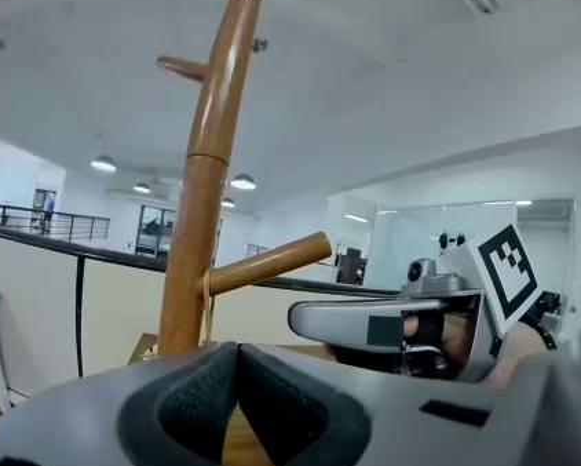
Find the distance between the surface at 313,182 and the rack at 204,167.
about 396 cm
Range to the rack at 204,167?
about 13 cm
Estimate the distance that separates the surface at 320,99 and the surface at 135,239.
about 639 cm
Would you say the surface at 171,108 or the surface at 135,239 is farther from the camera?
the surface at 135,239
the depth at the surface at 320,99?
about 314 cm
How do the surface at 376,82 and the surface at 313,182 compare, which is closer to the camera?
the surface at 376,82
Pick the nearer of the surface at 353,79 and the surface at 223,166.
the surface at 223,166
